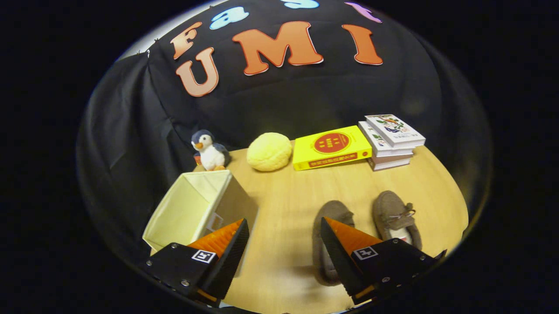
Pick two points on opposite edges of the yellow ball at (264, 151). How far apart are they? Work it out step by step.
Physical span ≈ 15.1 cm
Endpoints: (247, 149), (290, 154)
Span in the image = √((290 − 247)² + (154 − 149)²) = 43 px
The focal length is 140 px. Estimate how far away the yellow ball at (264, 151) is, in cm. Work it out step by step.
Depth = focal length × physical span ÷ span in the image = 140 × 15.1 ÷ 43 = 49.2 cm
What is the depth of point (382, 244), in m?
0.06
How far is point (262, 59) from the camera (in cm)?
45.9
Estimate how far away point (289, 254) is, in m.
0.26
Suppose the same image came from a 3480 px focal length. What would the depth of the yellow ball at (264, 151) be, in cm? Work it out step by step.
Depth = focal length × physical span ÷ span in the image = 3480 × 15.1 ÷ 43 = 1222.0 cm
